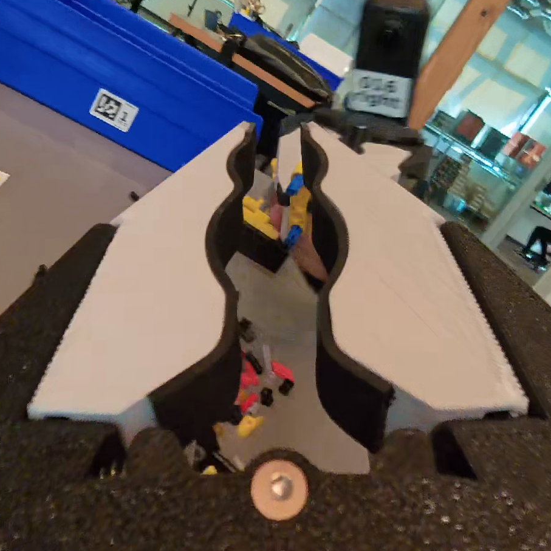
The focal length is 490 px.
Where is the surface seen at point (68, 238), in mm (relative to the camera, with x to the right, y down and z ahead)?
(-138, -28, 330)

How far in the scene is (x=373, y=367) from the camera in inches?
2.86

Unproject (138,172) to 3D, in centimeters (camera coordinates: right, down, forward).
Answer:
(-13.5, -10.4, 47.1)

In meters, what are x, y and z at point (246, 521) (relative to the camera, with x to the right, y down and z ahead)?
(-0.003, 0.024, 0.056)

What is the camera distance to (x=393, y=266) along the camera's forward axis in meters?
0.087

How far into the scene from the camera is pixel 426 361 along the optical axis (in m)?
0.073

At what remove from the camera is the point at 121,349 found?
75mm

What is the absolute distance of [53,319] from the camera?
7.9cm

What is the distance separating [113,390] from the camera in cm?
7.1

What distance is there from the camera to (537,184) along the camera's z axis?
3.806 meters

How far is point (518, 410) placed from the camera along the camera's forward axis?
0.224 feet

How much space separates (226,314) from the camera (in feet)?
0.260

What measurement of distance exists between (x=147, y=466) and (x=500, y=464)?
0.136ft
